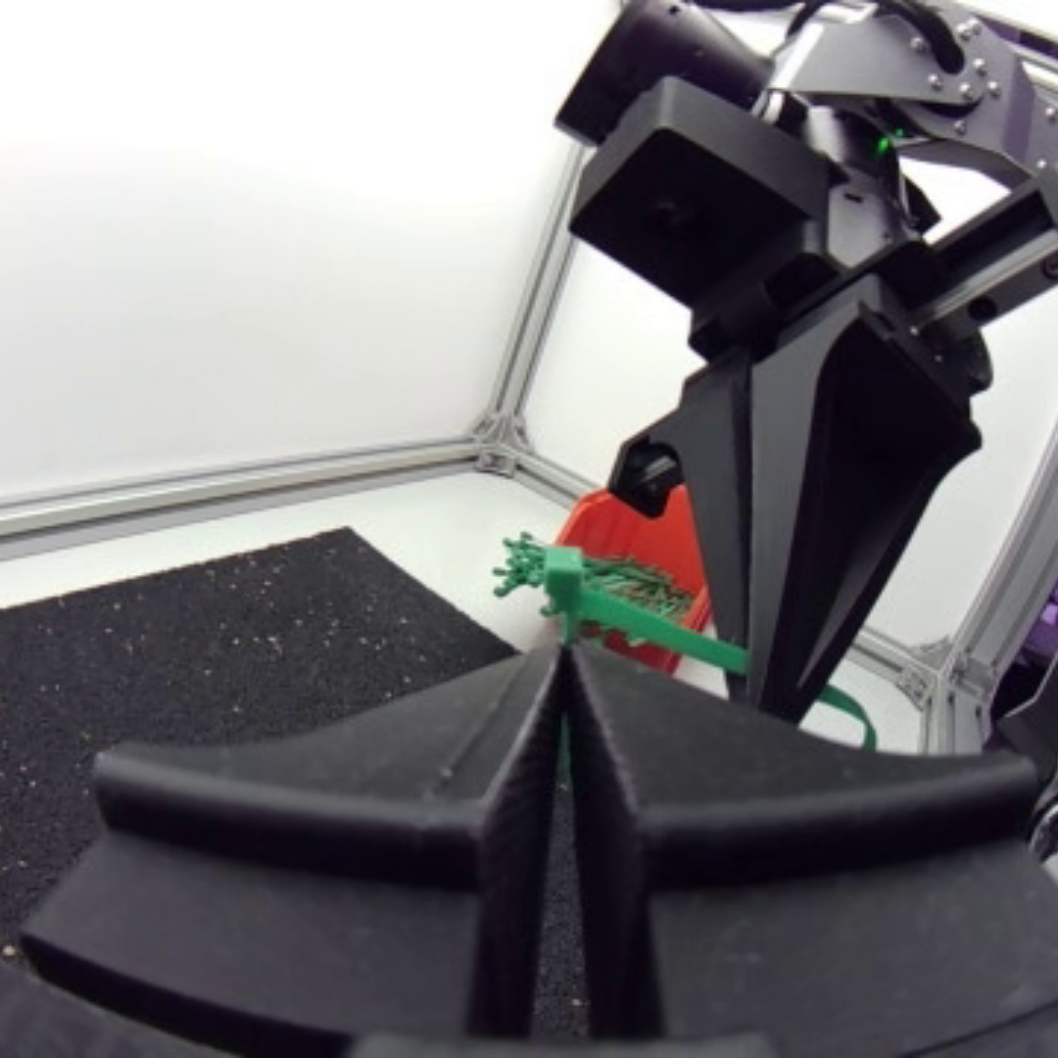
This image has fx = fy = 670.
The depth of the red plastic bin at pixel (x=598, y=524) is 64.7 cm.
